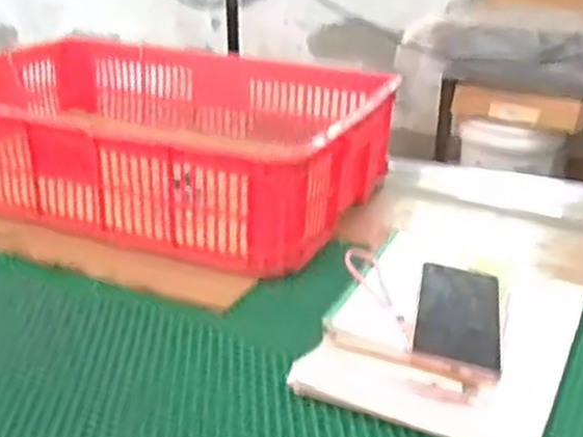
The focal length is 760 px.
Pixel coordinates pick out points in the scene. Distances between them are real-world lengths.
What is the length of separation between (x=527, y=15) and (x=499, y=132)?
1.213ft

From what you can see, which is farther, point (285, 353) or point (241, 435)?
point (285, 353)

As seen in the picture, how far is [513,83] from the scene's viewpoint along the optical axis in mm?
2128

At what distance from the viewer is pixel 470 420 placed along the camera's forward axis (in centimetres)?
62.9

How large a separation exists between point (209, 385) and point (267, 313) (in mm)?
132

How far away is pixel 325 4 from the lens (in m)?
2.79

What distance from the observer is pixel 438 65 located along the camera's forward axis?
2231 mm

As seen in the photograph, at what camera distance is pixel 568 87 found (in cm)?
207.2

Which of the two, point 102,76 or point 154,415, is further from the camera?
point 102,76

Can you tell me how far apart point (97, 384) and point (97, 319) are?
0.359ft

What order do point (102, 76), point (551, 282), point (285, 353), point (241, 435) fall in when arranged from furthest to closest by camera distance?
point (102, 76) → point (551, 282) → point (285, 353) → point (241, 435)

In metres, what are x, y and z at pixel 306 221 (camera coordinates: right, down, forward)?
(0.015, 0.005, 0.870)

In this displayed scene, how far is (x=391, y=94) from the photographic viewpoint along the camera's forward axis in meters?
1.04

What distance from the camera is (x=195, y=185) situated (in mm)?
856

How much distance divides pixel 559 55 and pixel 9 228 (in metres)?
1.65

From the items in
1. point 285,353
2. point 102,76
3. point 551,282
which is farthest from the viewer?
point 102,76

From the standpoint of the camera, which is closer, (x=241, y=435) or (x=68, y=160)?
(x=241, y=435)

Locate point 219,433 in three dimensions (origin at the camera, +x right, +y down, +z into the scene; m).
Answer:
(-0.059, 0.176, 0.610)

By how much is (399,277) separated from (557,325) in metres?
0.16

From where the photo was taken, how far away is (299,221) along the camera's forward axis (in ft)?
2.76

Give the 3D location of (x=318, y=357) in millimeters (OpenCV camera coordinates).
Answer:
(23, 125, 676)

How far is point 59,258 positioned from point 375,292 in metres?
0.38

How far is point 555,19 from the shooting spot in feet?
7.54
